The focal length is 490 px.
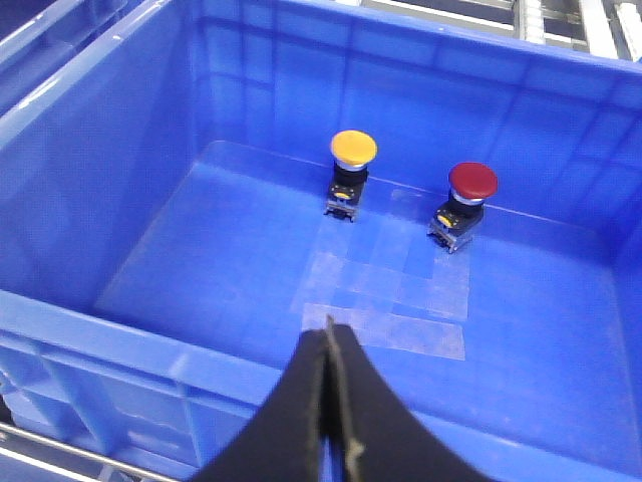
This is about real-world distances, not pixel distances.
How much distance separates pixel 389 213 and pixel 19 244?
0.30 meters

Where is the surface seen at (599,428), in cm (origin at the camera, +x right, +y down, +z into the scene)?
(19.7, 13.9, 34.9)

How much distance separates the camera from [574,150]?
419 millimetres

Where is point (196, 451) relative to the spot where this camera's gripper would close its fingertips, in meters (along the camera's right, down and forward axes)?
(-0.062, 0.076, 0.127)

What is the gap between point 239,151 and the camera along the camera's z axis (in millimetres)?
503

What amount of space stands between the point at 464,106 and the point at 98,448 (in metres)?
0.36

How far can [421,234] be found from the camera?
45.5 cm

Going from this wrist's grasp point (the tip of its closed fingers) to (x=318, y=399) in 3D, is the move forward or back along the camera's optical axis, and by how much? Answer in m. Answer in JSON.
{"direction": "back", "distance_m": 0.033}

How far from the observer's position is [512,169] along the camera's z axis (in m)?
0.45

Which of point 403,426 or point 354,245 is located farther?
point 354,245

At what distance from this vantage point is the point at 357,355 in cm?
9.7

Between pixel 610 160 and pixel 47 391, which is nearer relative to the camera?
pixel 47 391

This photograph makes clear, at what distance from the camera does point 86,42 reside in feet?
1.24

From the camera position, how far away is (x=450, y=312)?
0.41 m

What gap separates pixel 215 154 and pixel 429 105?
21.4cm

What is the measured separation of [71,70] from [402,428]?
0.30 meters

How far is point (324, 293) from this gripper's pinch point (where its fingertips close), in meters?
0.29

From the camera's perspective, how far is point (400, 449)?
68mm

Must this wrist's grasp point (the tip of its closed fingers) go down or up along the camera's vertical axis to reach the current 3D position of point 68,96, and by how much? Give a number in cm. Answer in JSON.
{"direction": "up", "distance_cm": 10.9}

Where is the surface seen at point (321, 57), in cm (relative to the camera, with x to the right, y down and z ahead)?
(0.3, -14.4, 41.6)

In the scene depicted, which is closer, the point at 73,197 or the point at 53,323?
the point at 53,323

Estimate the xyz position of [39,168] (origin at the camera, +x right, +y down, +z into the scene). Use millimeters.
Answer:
(-157, -34, 281)

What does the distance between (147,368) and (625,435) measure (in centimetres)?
33.4

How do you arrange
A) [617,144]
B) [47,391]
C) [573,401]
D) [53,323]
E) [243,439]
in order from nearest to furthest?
[243,439], [53,323], [47,391], [573,401], [617,144]

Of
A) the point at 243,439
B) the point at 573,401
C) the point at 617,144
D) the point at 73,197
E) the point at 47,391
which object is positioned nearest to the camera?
the point at 243,439

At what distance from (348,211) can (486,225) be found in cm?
13.4

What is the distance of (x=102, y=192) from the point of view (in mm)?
347
